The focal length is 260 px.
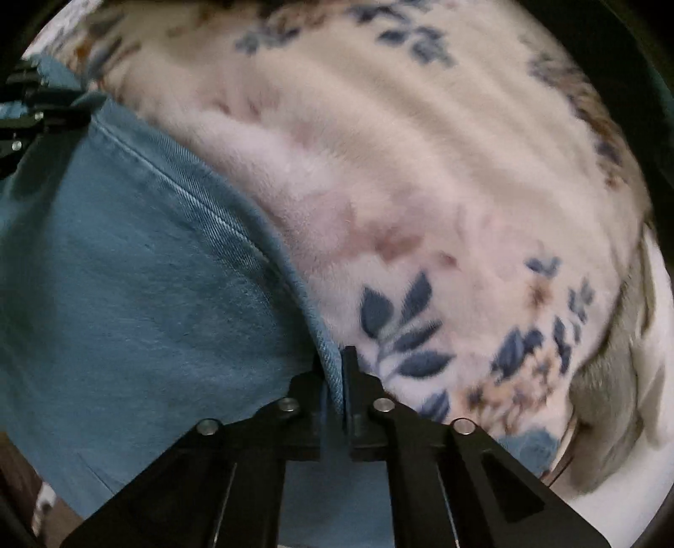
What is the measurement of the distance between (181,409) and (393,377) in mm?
114

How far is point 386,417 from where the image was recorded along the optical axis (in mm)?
69

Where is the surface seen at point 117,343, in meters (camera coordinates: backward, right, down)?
(-0.100, -0.116, 0.031)

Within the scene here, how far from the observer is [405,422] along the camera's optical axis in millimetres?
67

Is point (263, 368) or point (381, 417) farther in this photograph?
point (263, 368)

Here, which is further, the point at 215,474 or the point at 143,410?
the point at 143,410

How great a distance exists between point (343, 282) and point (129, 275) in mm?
109

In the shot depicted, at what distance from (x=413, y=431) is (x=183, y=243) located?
11.5cm

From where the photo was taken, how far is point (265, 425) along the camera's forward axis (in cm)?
6.7

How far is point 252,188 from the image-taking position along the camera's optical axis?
0.109 m

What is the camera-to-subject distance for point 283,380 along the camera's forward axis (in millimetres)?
112

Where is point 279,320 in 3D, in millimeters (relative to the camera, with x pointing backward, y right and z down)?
(-112, -24, 15)

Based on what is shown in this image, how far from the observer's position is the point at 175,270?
10.2 cm

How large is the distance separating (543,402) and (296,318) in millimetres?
229

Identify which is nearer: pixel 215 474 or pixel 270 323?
pixel 215 474

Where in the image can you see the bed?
[421, 169]

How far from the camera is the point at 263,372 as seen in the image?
0.367ft

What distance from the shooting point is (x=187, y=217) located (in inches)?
3.88
